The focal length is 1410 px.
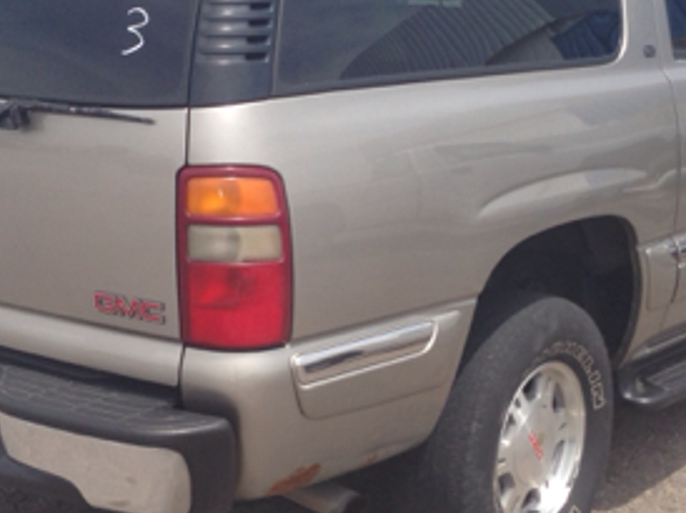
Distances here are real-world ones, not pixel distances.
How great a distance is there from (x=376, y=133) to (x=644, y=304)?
1292 millimetres

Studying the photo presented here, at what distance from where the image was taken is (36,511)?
420 centimetres

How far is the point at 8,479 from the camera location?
3.03 meters

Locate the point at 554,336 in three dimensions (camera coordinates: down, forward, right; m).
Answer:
(0.20, 3.59, 0.54)

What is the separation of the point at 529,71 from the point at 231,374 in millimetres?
1215

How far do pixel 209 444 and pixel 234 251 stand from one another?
1.28ft

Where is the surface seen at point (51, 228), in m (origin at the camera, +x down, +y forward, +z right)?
(-0.06, 3.04, -0.63)

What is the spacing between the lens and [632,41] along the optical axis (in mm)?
3941

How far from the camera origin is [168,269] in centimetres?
288

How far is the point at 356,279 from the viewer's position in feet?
9.88

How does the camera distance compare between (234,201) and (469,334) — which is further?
(469,334)

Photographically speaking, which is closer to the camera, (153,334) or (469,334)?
(153,334)

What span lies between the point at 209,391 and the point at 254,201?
398mm

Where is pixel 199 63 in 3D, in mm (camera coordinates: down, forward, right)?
(-393, 2856, -293)

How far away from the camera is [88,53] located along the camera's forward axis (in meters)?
3.00

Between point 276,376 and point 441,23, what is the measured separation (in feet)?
3.27

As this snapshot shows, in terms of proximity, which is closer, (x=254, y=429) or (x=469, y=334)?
(x=254, y=429)

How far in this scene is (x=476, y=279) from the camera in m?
3.31

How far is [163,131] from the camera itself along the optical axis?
2860 millimetres

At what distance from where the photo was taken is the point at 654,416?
206 inches

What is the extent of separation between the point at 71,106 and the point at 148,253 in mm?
370
